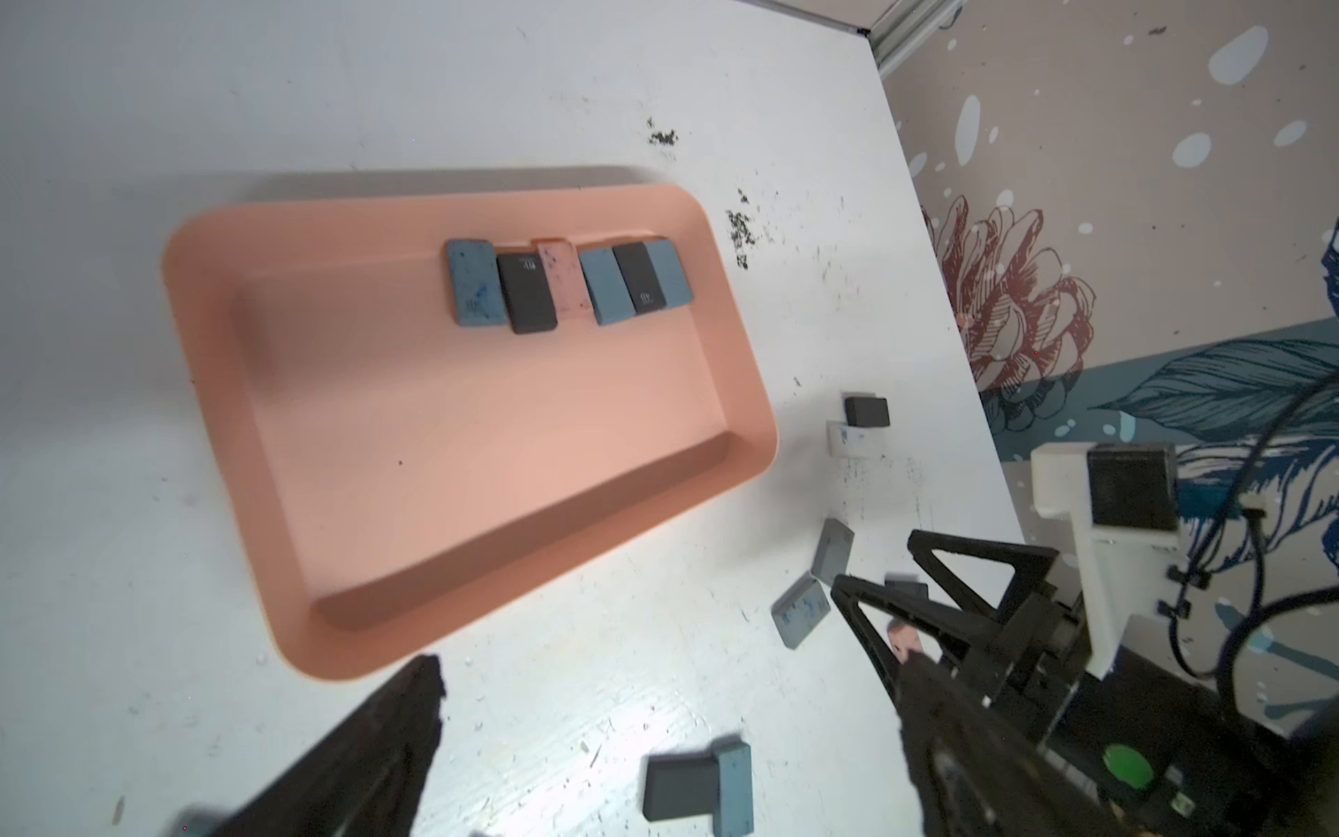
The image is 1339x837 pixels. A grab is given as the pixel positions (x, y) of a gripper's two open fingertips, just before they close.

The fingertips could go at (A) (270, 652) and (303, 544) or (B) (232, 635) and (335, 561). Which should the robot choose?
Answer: B

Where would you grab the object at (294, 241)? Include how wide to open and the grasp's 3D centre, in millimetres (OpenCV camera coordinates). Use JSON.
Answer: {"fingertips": [[226, 528], [300, 500]], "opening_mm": 25, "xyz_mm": [-170, 42, 199]}

